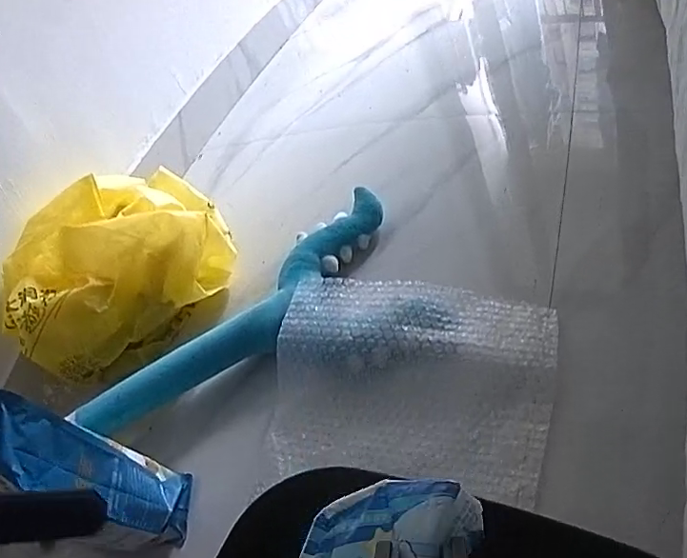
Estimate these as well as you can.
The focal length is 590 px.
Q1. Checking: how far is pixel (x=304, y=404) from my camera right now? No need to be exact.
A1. 62 cm from the camera.

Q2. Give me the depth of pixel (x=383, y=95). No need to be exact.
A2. The camera is 102 cm from pixel (x=383, y=95).

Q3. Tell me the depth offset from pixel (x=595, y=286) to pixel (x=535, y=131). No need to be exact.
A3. Approximately 21 cm.

